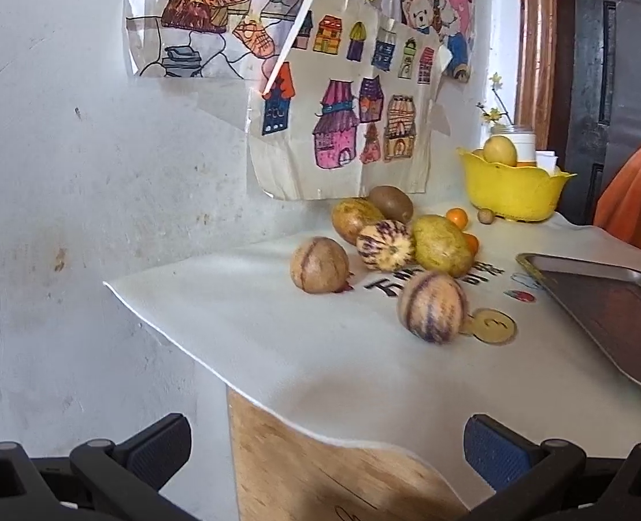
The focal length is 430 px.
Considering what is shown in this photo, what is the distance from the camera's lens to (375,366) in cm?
25.4

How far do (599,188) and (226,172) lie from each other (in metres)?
0.897

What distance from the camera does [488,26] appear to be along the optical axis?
2.446 ft

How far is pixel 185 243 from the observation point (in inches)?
16.06

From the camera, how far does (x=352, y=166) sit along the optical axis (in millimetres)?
555

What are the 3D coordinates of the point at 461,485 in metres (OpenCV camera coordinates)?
(0.063, 0.098, 0.163)

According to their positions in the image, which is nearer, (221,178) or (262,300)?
(262,300)

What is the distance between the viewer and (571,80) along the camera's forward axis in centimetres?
84.6

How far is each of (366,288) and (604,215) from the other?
844mm

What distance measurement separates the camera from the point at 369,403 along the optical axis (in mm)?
219

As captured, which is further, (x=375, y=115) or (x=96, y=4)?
(x=375, y=115)

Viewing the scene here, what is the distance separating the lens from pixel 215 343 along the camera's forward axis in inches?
10.56

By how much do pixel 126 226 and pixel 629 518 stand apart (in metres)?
0.389

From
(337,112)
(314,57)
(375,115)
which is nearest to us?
(314,57)

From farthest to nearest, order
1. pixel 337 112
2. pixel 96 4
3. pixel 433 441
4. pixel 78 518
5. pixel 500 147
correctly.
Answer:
pixel 500 147 → pixel 337 112 → pixel 96 4 → pixel 433 441 → pixel 78 518

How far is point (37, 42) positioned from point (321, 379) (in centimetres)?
32.8

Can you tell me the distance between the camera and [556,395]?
0.756ft

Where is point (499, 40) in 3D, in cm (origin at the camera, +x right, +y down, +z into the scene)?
(36.1, -46.7, 75.2)

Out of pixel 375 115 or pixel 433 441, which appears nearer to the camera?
pixel 433 441

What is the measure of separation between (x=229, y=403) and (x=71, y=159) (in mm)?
326

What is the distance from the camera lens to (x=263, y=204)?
468 mm

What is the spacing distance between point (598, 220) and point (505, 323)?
79.8 centimetres

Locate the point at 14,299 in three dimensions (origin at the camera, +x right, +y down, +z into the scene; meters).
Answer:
(-0.253, 0.024, 0.287)
